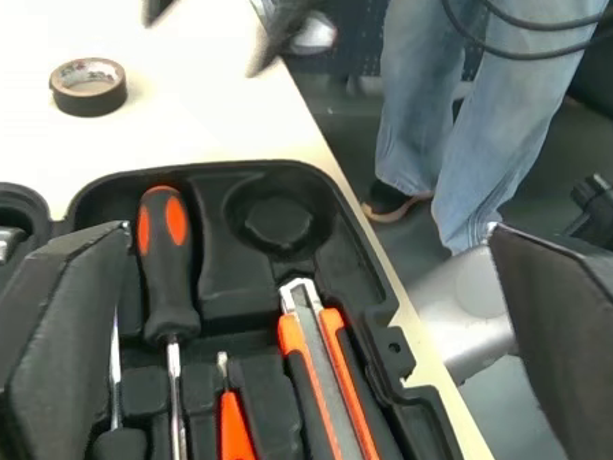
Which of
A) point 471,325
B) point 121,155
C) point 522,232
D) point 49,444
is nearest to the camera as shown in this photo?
point 49,444

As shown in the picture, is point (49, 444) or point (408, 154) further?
point (408, 154)

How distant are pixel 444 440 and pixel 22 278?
0.177 m

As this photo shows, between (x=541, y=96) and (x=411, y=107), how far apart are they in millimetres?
295

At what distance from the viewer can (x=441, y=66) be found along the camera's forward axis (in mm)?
1022

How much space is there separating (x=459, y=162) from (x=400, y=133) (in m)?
0.202

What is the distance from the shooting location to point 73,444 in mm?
72

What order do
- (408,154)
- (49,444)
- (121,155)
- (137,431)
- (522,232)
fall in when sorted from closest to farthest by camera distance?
(49,444) → (522,232) → (137,431) → (121,155) → (408,154)

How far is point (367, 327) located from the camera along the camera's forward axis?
23.3 cm

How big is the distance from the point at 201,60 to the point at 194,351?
0.819 ft

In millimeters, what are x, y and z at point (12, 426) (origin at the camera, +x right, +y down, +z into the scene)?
(-33, 22, 59)

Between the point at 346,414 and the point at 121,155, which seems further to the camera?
the point at 121,155

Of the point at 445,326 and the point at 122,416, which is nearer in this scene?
the point at 122,416

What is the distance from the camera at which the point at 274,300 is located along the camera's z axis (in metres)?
0.247

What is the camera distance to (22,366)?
6.0 cm

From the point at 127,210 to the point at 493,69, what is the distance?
73.0 cm

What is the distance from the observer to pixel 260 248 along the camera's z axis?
0.883 feet

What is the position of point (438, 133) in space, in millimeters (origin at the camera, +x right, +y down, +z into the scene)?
(273, -201, 1139)

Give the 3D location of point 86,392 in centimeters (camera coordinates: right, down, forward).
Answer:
(-3.2, 2.4, 7.7)

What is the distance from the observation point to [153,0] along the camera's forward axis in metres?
0.280

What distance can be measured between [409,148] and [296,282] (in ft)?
3.126

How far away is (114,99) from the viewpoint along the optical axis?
35.0 centimetres

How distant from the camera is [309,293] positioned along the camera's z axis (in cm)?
25.2
